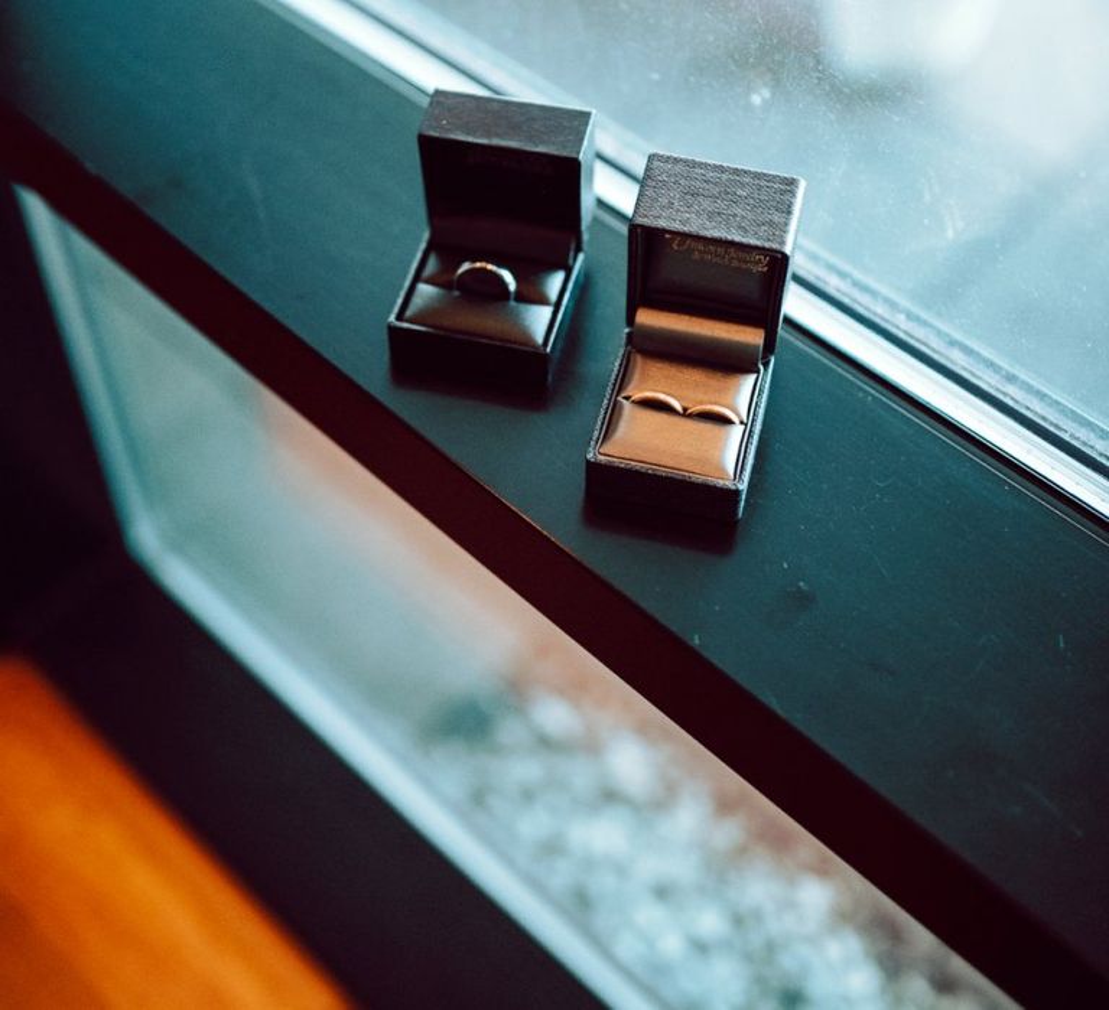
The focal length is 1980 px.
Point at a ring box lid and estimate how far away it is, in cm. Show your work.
Position in the image: (711, 258)
Endpoints: (702, 359), (718, 163)
Apparent span = √((718 - 702)² + (359 - 163)²) = 197 px
Physical span ≈ 5.6 cm
Depth = focal length × physical span / apparent span = 1980 × 5.6 / 197 = 56.3 cm
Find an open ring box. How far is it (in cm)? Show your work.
Position in the image: (696, 336)
Endpoints: (664, 507), (728, 166)
Apparent span = √((728 - 664)² + (507 - 166)²) = 347 px
Physical span ≈ 10.1 cm
Depth = focal length × physical span / apparent span = 1980 × 10.1 / 347 = 57.6 cm
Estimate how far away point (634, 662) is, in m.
0.587
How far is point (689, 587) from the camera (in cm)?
57.6
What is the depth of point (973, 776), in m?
0.546
